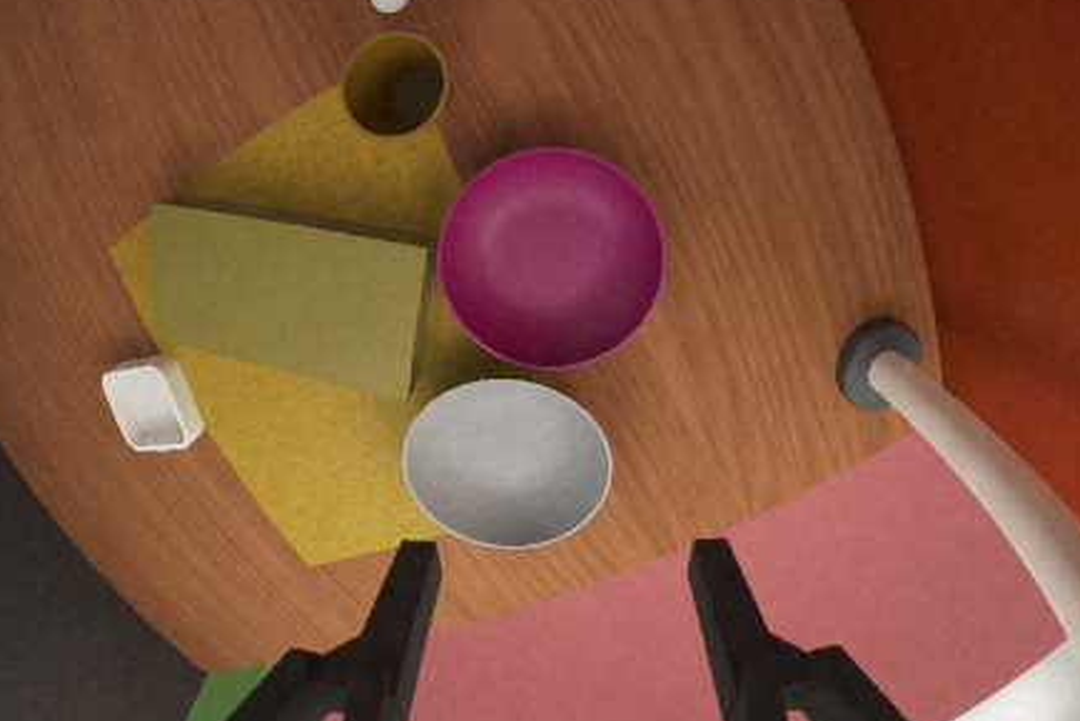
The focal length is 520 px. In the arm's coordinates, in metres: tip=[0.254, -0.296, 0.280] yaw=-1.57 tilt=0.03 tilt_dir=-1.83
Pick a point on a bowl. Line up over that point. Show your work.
Bowl: at (552, 258)
Where the gripper would land: (552, 269)
Error right in the picture ≈ 0.000 m
Error up in the picture ≈ 0.009 m
Picture right, in the arm's axes = (cos(yaw), sin(yaw)) = (cos(-1.57), sin(-1.57)) = (0.001, -1.000)
Picture up, in the arm's axes = (-sin(yaw), cos(yaw)) = (1.000, 0.001)
Move = error right · picture right + error up · picture up = 0.000 · (0.001, -1.000) + 0.009 · (1.000, 0.001) = (0.009, 0.000) m
Goal = tip + move = (0.254, -0.296) + (0.009, 0.000) = (0.263, -0.296) m
Length of the move = √(0.009² + 0.000²) = 0.009 m
Lined up already (within 0.02 m)? 0.009 < 0.02, so yes
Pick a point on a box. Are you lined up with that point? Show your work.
Box: at (293, 290)
Where the gripper would land: (552, 269)
Error right in the picture ≈ -0.191 m
Error up in the picture ≈ 0.001 m
Picture right, in the arm's axes = (cos(yaw), sin(yaw)) = (cos(-1.57), sin(-1.57)) = (0.001, -1.000)
Picture up, in the arm's axes = (-sin(yaw), cos(yaw)) = (1.000, 0.001)
Move = error right · picture right + error up · picture up = -0.191 · (0.001, -1.000) + 0.001 · (1.000, 0.001) = (0.001, 0.191) m
Goal = tip + move = (0.254, -0.296) + (0.001, 0.191) = (0.255, -0.105) m
Length of the move = √(0.001² + 0.191²) = 0.191 m
Lined up (within 0.02 m)? 0.191 ≥ 0.02, so no
